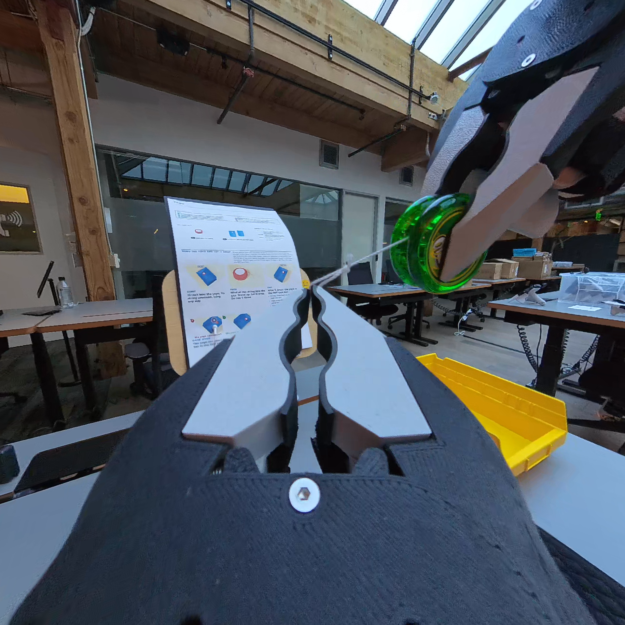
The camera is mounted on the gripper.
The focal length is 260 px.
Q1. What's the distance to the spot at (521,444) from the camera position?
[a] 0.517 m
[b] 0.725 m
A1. [a]

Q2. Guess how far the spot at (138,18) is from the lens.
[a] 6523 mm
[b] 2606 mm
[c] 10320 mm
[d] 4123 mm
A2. [b]

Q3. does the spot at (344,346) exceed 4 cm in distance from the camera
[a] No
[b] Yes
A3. [b]

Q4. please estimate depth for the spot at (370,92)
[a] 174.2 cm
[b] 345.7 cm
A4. [b]

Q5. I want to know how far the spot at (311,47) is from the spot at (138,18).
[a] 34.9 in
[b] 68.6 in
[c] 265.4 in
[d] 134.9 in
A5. [b]

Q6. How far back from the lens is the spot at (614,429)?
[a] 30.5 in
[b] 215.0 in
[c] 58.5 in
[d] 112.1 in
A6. [c]

